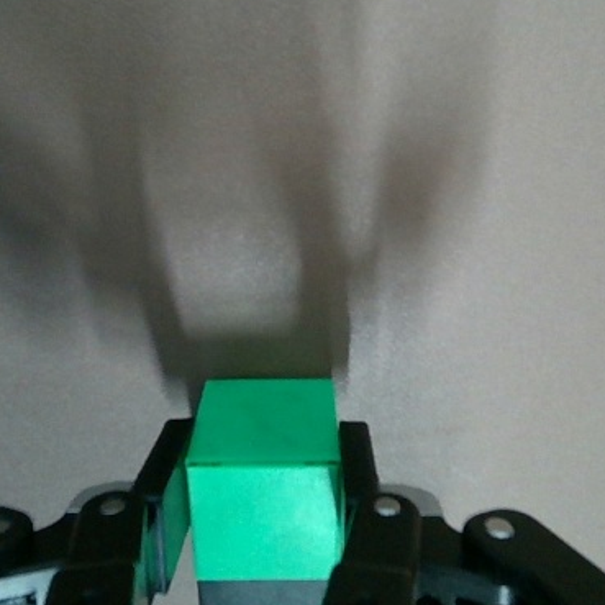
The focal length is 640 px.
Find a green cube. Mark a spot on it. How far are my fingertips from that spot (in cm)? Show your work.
Where the fingertips would meet: pixel (266, 484), depth: about 16.4 cm
Green cube: pixel (263, 463), depth: about 13.8 cm
Ahead = object depth - fingertip depth = 13.8 - 16.4 = -2.6 cm
Right of the fingertips: about 0.1 cm
Down from the fingertips: about -1.5 cm
Straight-line distance = sqrt(ahead^2 + right^2 + down^2) = sqrt((-2.6)^2 + 0.1^2 + (-1.5)^2) = 3.0 cm
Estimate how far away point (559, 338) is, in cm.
17.1
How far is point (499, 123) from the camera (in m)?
0.146
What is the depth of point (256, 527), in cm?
14.0
